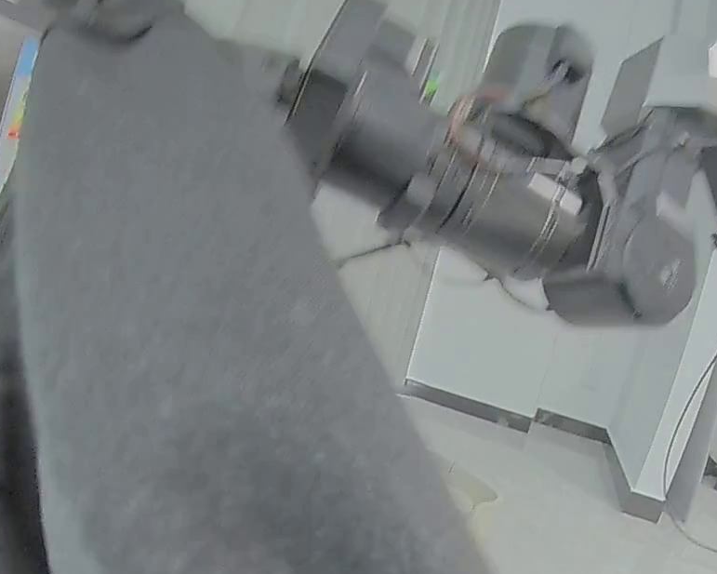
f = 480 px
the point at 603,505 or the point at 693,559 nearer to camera point at 693,559
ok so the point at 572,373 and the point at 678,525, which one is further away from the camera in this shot point at 572,373
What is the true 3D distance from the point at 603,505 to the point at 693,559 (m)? 0.40
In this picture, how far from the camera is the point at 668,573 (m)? 1.08
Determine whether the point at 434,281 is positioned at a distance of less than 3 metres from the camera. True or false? true
